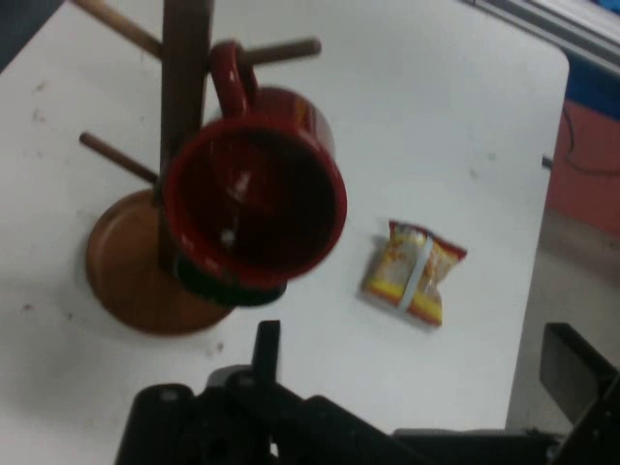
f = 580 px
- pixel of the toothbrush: toothbrush not found
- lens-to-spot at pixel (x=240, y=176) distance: 36 cm
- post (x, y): (x=184, y=77)
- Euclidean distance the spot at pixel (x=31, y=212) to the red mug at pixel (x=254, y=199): 26 cm
